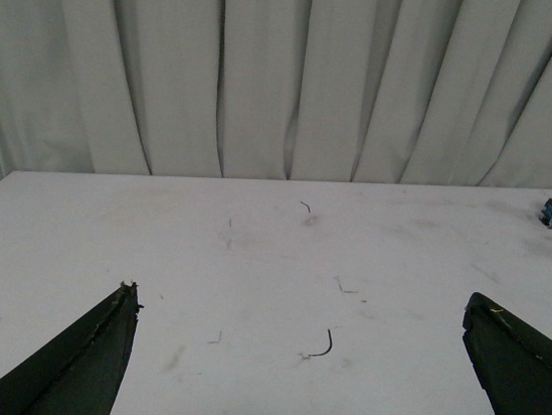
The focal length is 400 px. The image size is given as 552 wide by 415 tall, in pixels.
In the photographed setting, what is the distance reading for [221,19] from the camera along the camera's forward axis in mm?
547

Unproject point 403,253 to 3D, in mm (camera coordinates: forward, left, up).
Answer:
(546, -172, -62)

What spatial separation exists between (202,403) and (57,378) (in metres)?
0.311

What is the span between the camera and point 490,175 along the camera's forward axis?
0.703 metres

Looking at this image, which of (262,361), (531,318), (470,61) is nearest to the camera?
(262,361)

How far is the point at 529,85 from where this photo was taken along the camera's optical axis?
602 millimetres

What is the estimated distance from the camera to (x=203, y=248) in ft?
1.739

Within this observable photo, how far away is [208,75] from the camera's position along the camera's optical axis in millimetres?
581

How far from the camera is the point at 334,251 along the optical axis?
542 mm

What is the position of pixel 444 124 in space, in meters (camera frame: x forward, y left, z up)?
(0.627, -0.261, 0.128)

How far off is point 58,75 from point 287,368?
0.532 meters

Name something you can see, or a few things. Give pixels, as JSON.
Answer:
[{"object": "wire scrap", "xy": [330, 340]}]

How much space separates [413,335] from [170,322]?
25.5 cm

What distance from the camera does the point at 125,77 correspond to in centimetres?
58.2

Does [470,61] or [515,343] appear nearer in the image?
[515,343]

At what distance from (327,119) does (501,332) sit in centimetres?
56.0

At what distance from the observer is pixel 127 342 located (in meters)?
0.093

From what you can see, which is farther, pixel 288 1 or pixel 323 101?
pixel 323 101
